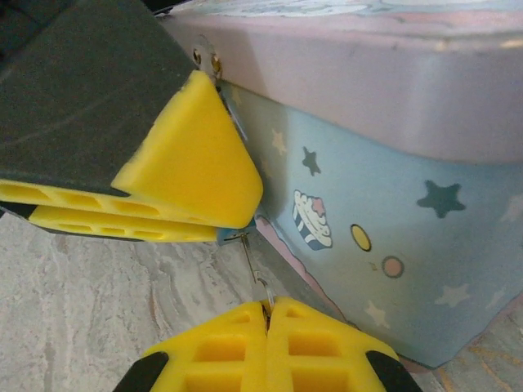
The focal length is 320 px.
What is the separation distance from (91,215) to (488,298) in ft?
0.350

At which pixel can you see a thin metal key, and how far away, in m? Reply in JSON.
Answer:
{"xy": [252, 265], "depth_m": 0.166}

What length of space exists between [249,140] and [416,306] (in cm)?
6.4

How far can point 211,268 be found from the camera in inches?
6.74

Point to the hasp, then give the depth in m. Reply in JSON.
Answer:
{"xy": [208, 61], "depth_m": 0.094}

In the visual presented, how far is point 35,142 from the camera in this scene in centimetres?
6.1

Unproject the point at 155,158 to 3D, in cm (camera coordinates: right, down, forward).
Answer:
(-2.3, -0.8, 6.8)

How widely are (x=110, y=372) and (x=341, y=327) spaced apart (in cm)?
12.7

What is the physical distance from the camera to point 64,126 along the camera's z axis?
0.063 metres

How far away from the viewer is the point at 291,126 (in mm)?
75

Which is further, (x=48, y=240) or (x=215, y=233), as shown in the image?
(x=48, y=240)

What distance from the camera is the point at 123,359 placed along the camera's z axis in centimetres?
15.0

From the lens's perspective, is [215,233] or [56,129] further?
[215,233]

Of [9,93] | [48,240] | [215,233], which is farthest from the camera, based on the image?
[48,240]

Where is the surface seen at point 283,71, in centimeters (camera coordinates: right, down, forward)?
(0.4, -2.6, 6.6)

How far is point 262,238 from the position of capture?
0.176 metres

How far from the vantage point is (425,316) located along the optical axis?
7.1 cm

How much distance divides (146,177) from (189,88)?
0.023 metres

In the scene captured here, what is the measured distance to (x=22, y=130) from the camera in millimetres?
61

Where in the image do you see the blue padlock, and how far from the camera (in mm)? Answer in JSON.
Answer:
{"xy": [224, 236], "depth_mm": 107}
